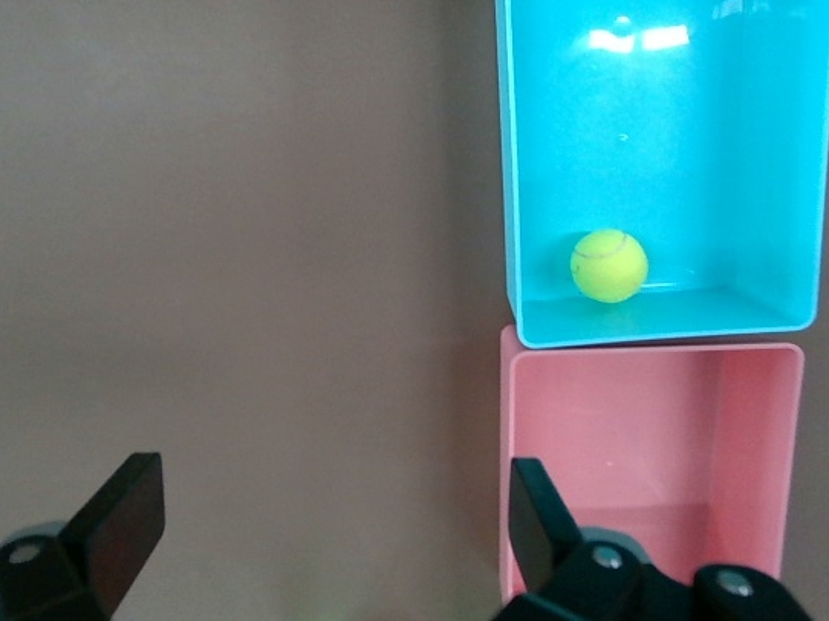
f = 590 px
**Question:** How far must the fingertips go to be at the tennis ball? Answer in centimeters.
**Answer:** 43.5 cm

